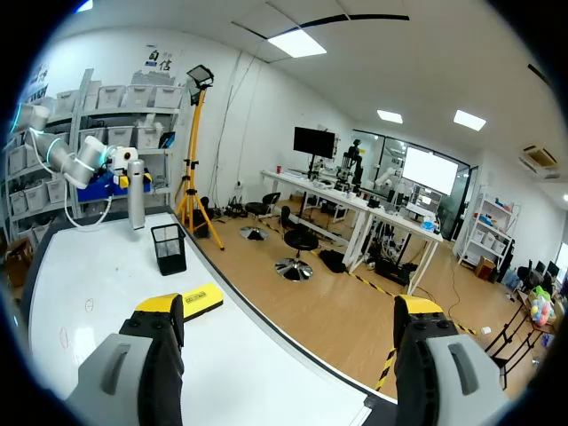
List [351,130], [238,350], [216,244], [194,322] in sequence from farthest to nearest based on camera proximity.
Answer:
[351,130] > [216,244] > [194,322] > [238,350]

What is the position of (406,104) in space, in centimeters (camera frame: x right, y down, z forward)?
(232.3, -224.0, 266.6)

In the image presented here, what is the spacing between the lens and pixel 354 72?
2264mm

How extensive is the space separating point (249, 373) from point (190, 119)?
2625 mm

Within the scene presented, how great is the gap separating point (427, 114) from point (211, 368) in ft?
14.646

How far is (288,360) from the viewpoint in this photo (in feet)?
0.819

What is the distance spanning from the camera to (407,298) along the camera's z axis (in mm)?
77

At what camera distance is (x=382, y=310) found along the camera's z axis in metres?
1.392

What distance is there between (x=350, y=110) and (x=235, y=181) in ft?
12.094

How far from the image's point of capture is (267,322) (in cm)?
33.1

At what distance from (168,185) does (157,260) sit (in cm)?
176.7

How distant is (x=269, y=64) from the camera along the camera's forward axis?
2466 millimetres

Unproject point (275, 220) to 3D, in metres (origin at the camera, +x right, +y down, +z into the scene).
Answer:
(-0.208, 0.051, 2.938)

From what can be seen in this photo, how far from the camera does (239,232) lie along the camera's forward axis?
7.655 feet

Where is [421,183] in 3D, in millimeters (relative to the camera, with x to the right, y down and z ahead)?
(1404, -361, 1604)

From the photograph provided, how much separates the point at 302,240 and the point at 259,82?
105.58 inches

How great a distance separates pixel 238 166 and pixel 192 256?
265.1cm

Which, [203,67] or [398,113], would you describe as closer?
[203,67]

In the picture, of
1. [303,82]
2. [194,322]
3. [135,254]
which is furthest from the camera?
[303,82]

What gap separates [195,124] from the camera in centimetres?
148.3

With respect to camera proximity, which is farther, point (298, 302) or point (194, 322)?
point (298, 302)

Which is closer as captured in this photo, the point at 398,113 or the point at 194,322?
the point at 194,322

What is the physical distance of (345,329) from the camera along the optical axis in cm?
116.9
